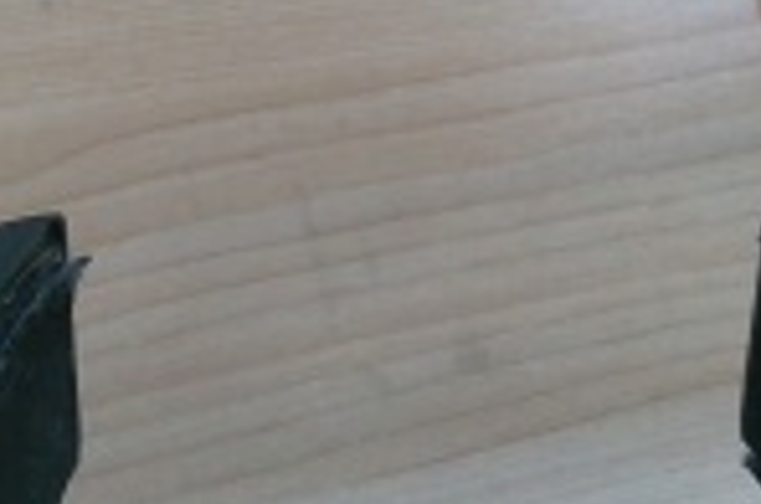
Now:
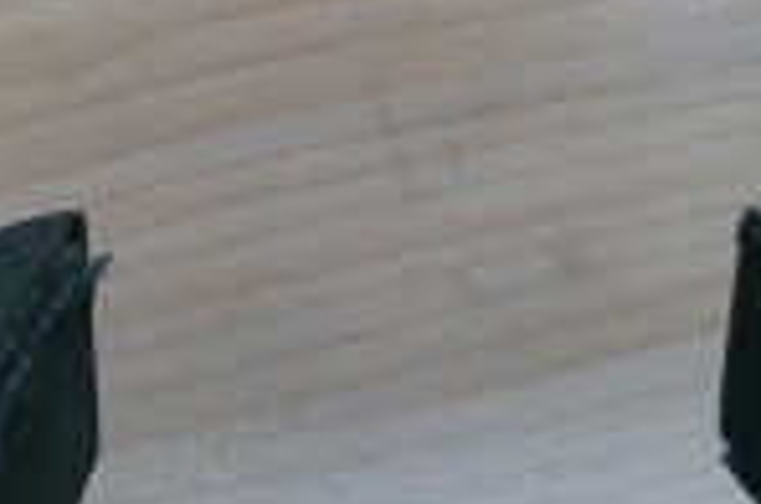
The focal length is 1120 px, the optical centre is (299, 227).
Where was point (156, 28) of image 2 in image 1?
[99, 136]
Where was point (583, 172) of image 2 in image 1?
[486, 272]
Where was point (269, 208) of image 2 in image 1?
[199, 305]
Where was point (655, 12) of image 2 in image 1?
[555, 125]
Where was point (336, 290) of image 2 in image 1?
[259, 382]
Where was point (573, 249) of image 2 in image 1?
[475, 344]
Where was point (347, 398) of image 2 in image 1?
[265, 482]
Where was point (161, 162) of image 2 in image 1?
[101, 262]
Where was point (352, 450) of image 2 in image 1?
out of view
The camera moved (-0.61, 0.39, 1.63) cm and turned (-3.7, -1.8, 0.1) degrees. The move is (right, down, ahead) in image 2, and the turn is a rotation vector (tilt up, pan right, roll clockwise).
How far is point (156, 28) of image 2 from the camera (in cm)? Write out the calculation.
Match in image 1: (99, 136)
Lens distortion: small
Corrected for the turn = (99, 136) rotated by (3.7, 1.8, -0.1) degrees = (134, 64)
Disparity in y = 64 - 28 = 36 px
Pixels from centre = 64 - 227 = -163 px
Depth = (focal length × move down - pixels from centre × move ahead) / disparity = (1120 × 0.39 - (-163) × 1.63) / 36 = (436.8 - (-265.69)) / 36 = 702.49 / 36 = 19.5 cm
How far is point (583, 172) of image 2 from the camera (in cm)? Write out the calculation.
Match in image 1: (486, 272)
Lens distortion: small
Corrected for the turn = (486, 272) rotated by (3.7, 1.8, -0.1) degrees = (522, 199)
Disparity in x = 522 - 583 = -61 px
Pixels from centre = 522 - 299 = 223 px
Depth = (focal length × move right - pixels from centre × move ahead) / disparity = (1120 × (-0.61) - 223 × 1.63) / (-61) = (-683.2 - 363.49) / (-61) = -1046.69 / (-61) = 17.2 cm
